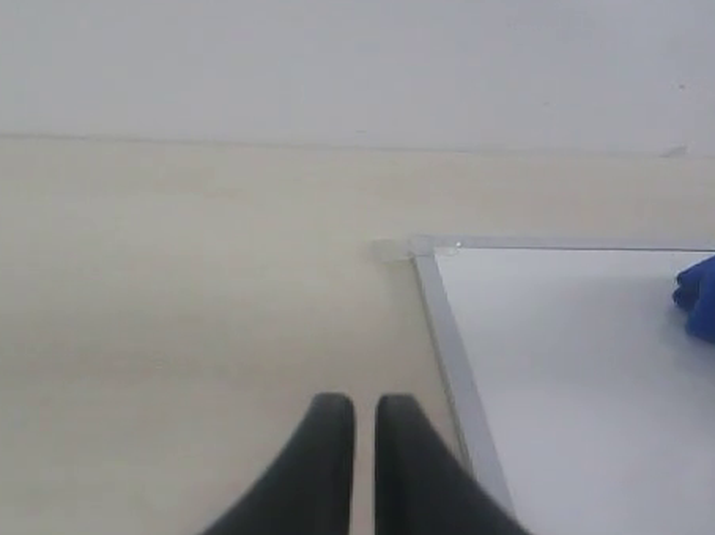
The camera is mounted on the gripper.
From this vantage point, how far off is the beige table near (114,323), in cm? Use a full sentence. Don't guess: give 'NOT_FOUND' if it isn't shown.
The z-distance from the camera to the beige table near (114,323) is 44.6 cm.
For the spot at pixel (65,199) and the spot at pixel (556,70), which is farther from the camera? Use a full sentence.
Comparing the spot at pixel (556,70) and the spot at pixel (65,199), the more distant object is the spot at pixel (556,70).
